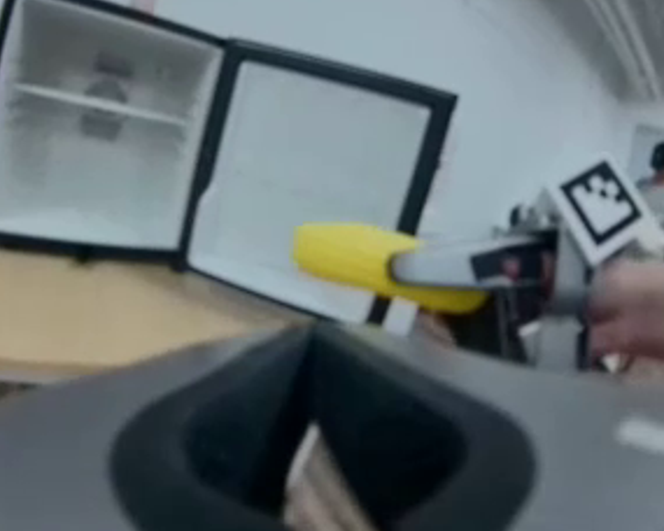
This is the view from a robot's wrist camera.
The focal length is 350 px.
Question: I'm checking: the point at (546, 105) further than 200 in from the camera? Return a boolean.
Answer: False

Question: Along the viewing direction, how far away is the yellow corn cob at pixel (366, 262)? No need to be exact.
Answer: ~10 in.

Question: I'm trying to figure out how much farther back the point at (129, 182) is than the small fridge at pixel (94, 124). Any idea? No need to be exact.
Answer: ~4 in.

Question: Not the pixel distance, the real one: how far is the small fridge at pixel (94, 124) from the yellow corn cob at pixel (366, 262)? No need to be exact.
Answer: ~29 in.

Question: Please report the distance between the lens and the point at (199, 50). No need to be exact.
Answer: ~21 in.

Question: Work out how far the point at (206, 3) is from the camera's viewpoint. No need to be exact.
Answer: ~40 in.

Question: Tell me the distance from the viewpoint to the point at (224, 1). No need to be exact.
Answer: ~41 in.

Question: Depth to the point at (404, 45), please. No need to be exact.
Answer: ~62 in.

